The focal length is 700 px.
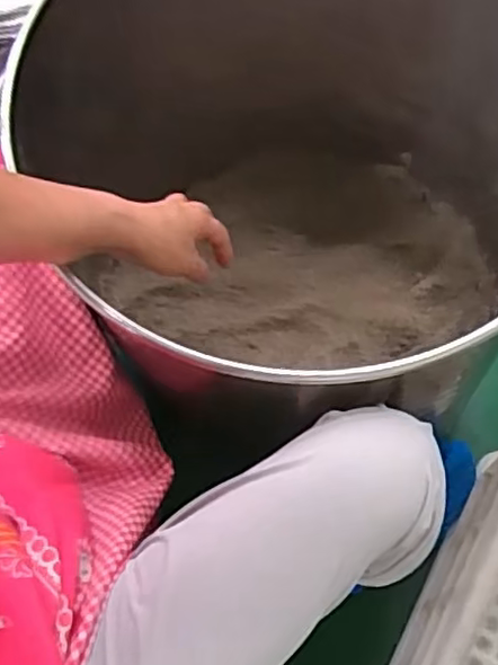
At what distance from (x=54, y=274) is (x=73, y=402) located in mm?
124

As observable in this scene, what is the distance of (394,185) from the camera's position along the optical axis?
105.7 cm

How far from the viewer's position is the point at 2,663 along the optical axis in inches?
13.86

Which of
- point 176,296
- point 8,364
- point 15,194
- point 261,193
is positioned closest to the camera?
point 15,194

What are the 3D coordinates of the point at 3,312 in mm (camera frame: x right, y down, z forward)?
(-219, -14, 663)

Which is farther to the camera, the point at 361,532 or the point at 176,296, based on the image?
the point at 176,296

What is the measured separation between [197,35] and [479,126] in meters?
0.36

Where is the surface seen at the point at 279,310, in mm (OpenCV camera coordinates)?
(42, -25, 946)

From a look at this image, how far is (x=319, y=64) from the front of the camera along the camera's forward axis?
96.0cm

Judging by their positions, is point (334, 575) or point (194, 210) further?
point (194, 210)

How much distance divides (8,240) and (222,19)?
0.53 meters

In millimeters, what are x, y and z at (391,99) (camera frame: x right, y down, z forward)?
(186, -293, 961)

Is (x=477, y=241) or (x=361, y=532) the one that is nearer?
(x=361, y=532)

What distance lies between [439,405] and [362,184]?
374 millimetres

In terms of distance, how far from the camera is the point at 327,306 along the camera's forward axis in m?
0.94

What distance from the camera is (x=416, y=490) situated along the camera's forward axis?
49.4 cm

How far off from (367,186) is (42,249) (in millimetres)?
643

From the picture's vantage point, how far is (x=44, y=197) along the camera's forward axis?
54.6 centimetres

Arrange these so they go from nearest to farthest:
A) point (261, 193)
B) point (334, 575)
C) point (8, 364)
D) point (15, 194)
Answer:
point (334, 575)
point (15, 194)
point (8, 364)
point (261, 193)

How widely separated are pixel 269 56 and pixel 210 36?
0.08 m

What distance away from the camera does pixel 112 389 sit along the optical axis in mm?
707

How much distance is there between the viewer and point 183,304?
3.066 ft

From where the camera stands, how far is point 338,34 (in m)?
0.91
